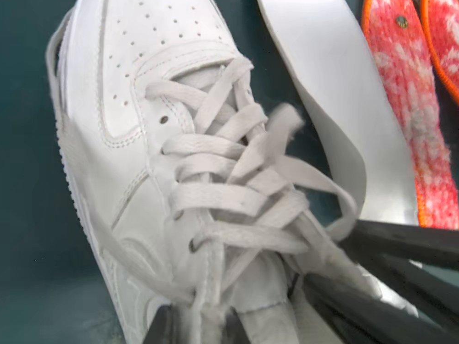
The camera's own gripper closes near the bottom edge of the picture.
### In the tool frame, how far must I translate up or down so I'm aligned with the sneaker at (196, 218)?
up 31 millimeters

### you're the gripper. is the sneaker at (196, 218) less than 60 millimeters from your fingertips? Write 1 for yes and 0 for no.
1

